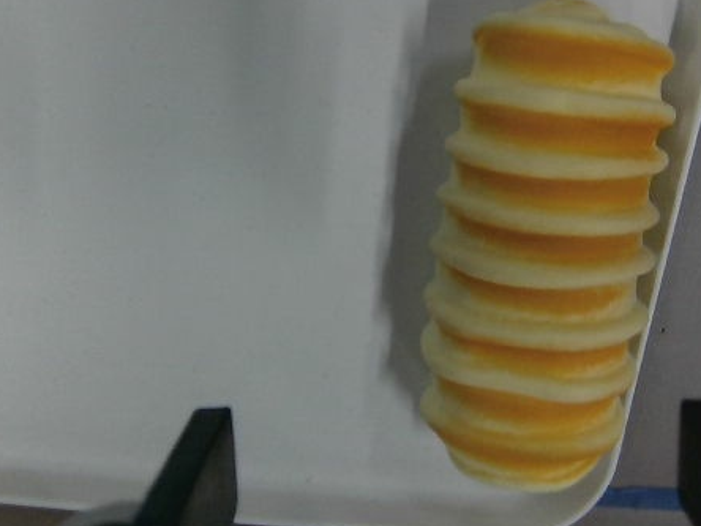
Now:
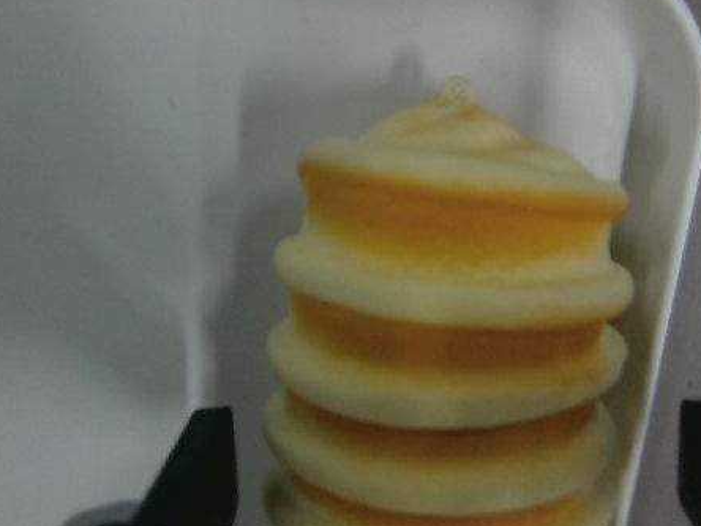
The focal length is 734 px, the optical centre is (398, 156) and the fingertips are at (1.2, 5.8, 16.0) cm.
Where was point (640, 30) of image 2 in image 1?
out of view
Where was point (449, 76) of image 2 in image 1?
out of view
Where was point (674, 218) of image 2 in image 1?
[699, 85]
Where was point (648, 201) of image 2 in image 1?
[683, 73]
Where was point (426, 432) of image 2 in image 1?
[555, 181]
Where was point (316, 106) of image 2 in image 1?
[475, 1]
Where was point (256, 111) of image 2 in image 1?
[437, 4]
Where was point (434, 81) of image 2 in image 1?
out of view
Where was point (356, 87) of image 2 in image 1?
out of view
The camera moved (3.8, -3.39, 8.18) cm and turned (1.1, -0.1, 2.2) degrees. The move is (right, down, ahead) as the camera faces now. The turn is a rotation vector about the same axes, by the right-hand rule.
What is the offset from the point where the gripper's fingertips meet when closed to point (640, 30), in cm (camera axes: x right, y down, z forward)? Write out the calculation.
In image 1: out of view, so can't triangulate
Estimated depth ≈ 14.4 cm
Right of the camera = (x - centre x) · depth / focal length = (640 - 398) · 14.4 / 734 = 4.7 cm
Down from the camera = (y - centre y) · depth / focal length = (30 - 156) · 14.4 / 734 = -2.5 cm
Offset = (right, down, depth) - fingertips = (4.7, -2.5, 14.4) - (1.2, 5.8, 16.0) = (3.5, -8.3, -1.6) cm
If I closed now, would that point be between the fingertips? no
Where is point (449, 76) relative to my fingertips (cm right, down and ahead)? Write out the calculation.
In image 1: out of view, so can't triangulate
Estimated depth ≈ 14.3 cm
Right of the camera = (x - centre x) · depth / focal length = (449 - 398) · 14.3 / 734 = 1.0 cm
Down from the camera = (y - centre y) · depth / focal length = (76 - 156) · 14.3 / 734 = -1.6 cm
Offset = (right, down, depth) - fingertips = (1.0, -1.6, 14.3) - (1.2, 5.8, 16.0) = (-0.2, -7.4, -1.7) cm
If I closed now, would that point be between the fingertips? no
